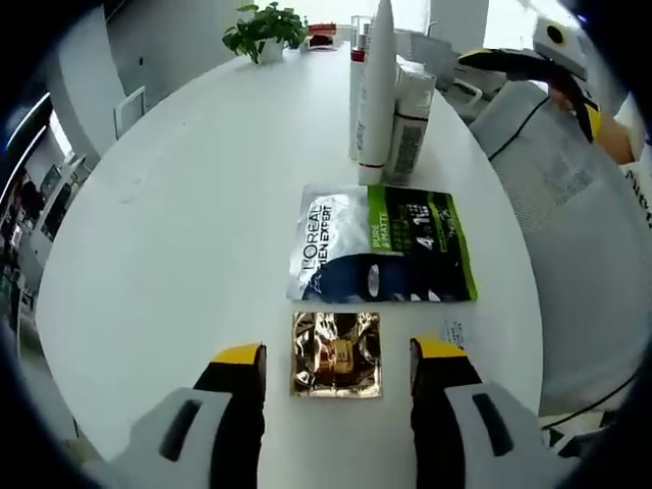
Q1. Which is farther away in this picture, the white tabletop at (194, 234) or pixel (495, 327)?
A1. In terms of distance to the camera, between the white tabletop at (194, 234) and pixel (495, 327) the larger belongs to the white tabletop at (194, 234).

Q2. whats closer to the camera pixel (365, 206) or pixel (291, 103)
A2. Between pixel (365, 206) and pixel (291, 103), the one that comes first in depth is pixel (365, 206).

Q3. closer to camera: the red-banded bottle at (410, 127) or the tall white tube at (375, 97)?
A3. When the red-banded bottle at (410, 127) and the tall white tube at (375, 97) are compared by distance to the camera, the closer is the tall white tube.

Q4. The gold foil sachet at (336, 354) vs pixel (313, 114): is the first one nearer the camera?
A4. Yes.

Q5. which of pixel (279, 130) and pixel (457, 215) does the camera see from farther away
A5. Of pixel (279, 130) and pixel (457, 215), the one sitting further away is pixel (279, 130).

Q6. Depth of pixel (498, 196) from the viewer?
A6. Seen from the camera, pixel (498, 196) lies at a depth of 0.209 metres.

